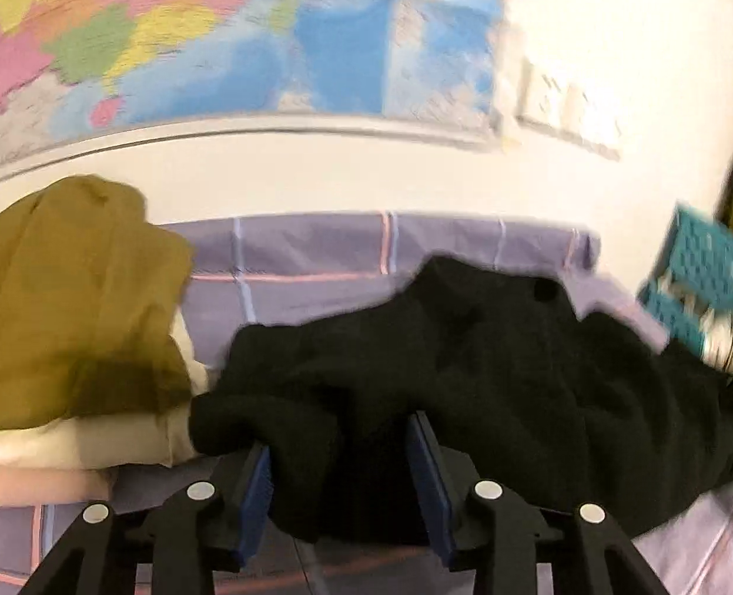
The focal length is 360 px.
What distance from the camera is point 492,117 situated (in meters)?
0.36

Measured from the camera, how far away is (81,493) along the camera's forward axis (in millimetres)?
122

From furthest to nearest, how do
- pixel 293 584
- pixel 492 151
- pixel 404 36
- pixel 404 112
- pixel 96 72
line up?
pixel 492 151
pixel 404 112
pixel 404 36
pixel 96 72
pixel 293 584

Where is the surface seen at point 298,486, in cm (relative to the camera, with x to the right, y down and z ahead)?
(-2.0, 5.7, 9.7)

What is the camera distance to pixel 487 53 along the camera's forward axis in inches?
12.02

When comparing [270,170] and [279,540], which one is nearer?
[279,540]

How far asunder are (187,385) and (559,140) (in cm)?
49.6

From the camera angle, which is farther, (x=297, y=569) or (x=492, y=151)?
(x=492, y=151)

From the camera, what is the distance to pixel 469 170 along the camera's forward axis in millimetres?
393

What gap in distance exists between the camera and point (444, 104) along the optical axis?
1.096 feet

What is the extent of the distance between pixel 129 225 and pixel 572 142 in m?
0.52

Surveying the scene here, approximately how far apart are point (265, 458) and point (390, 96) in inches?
13.26

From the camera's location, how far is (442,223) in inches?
16.27

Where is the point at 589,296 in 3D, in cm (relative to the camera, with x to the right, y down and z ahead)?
(30.7, -0.8, 42.6)

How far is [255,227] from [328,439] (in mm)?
276

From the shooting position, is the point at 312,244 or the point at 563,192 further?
the point at 563,192

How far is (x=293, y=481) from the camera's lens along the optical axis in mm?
95

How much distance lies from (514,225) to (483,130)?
0.14 meters

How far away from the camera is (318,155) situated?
33.3 centimetres

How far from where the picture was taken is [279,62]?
0.26 m

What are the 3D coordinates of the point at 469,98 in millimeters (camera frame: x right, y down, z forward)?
(115, -218, 337)

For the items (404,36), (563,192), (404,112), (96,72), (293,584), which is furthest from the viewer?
(563,192)

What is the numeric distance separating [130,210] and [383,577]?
30.3 cm
